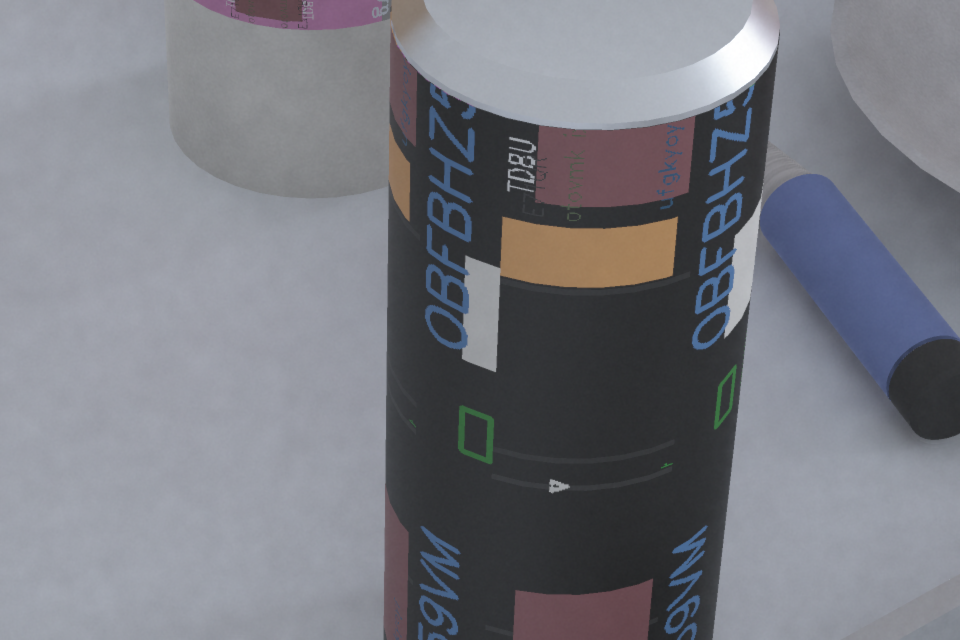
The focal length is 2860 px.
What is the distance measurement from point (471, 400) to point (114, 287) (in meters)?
0.16

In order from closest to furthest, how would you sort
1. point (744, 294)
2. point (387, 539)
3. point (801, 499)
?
1. point (744, 294)
2. point (387, 539)
3. point (801, 499)

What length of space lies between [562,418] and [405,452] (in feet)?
0.11

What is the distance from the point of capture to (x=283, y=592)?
486 mm

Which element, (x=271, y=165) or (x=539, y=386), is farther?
(x=271, y=165)

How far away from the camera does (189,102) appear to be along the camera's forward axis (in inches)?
22.63

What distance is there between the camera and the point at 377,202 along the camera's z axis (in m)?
0.57

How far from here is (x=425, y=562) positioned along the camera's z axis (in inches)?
16.90

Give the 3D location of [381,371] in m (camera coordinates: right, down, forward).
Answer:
(-0.018, 0.010, 0.533)

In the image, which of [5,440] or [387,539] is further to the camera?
[5,440]

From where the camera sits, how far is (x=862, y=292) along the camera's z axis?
0.53 meters

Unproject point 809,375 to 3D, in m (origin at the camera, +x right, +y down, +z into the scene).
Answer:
(0.062, 0.010, 0.535)

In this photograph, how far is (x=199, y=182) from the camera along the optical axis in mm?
578

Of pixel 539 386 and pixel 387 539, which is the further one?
pixel 387 539

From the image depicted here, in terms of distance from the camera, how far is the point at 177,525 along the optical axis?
49.8cm

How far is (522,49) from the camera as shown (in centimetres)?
37.5

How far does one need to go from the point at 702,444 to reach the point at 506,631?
0.04m

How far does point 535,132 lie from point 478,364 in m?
0.04

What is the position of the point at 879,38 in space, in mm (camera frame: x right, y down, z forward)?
(83, -58, 593)

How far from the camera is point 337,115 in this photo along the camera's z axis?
56.3 cm

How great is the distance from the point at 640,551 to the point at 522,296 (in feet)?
0.17

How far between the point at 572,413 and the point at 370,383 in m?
0.14

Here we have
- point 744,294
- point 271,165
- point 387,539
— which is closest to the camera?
point 744,294
